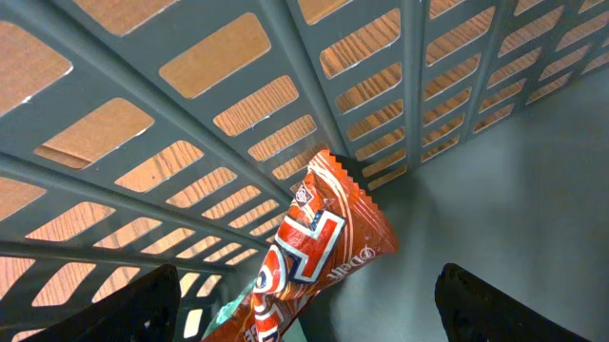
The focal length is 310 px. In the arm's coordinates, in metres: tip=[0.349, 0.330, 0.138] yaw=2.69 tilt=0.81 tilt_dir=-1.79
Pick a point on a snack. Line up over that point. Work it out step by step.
Snack: pixel (335, 234)
Spot straight below the gripper: (326, 280)
Error right in the picture ≈ 0.006 m
Error up in the picture ≈ 0.018 m
Picture right, in the arm's axes = (cos(yaw), sin(yaw)) = (cos(2.69), sin(2.69)) = (-0.900, 0.436)
Picture up, in the arm's axes = (-sin(yaw), cos(yaw)) = (-0.436, -0.900)
Move = error right × picture right + error up × picture up = 0.006 × (-0.900, 0.436) + 0.018 × (-0.436, -0.900) = (-0.013, -0.014) m
Target = tip + move = (0.349, 0.330) + (-0.013, -0.014) = (0.336, 0.316) m
Distance to move = √((-0.013)² + (-0.014)²) = 0.019 m
Already lined up (within 0.02 m)? 0.019 < 0.02, so yes
